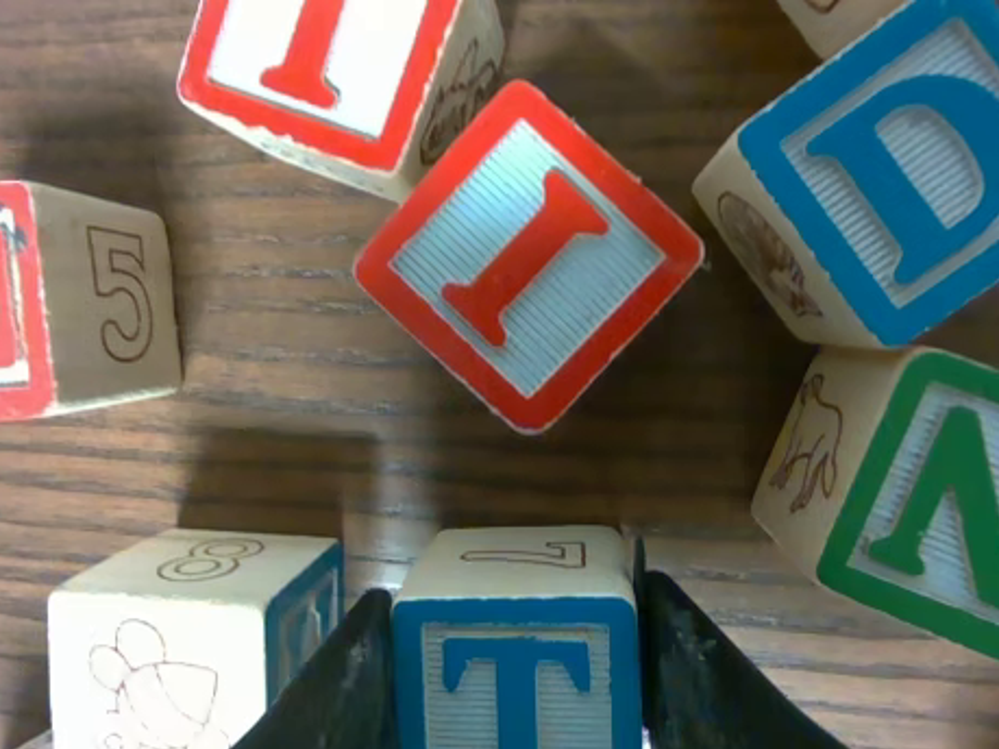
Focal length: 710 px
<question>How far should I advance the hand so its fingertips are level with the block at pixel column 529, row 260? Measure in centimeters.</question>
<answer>0.8 cm</answer>
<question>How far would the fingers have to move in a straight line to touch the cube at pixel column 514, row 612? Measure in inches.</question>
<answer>0.8 in</answer>
